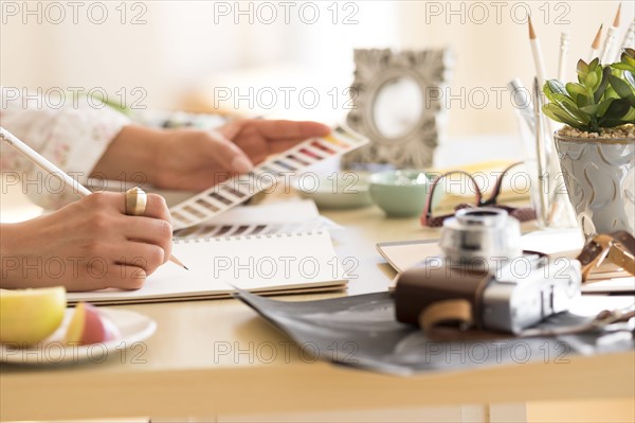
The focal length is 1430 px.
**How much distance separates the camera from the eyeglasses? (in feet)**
5.1 feet.

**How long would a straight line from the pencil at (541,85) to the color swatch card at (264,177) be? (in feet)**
1.1 feet.

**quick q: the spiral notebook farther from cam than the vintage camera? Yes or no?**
Yes.

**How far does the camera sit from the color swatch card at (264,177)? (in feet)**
5.3 feet.

